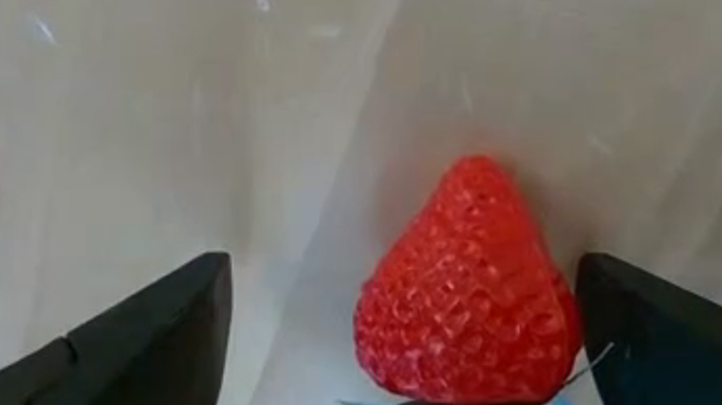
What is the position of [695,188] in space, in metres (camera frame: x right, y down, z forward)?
(0.051, -0.002, 0.103)

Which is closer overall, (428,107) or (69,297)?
(428,107)

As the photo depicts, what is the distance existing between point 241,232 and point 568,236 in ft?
0.174

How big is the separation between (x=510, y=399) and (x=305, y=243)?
42 millimetres

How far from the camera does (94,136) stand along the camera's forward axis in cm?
10.6

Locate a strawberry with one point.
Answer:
(464,291)

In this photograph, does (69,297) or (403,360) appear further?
(69,297)

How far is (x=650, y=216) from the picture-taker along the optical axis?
105 millimetres

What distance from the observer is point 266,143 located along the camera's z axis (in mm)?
105

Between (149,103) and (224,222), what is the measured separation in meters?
0.023

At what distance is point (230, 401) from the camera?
0.129 m

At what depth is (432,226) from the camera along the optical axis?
0.093m

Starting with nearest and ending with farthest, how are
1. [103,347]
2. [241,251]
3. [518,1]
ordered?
[103,347] → [518,1] → [241,251]

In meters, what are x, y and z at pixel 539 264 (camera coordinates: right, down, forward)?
(0.024, 0.008, 0.090)

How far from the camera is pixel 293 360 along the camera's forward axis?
123mm

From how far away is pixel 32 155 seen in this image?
10.9cm

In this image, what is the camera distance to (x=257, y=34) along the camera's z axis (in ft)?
0.318

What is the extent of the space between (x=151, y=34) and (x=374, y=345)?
5.5cm
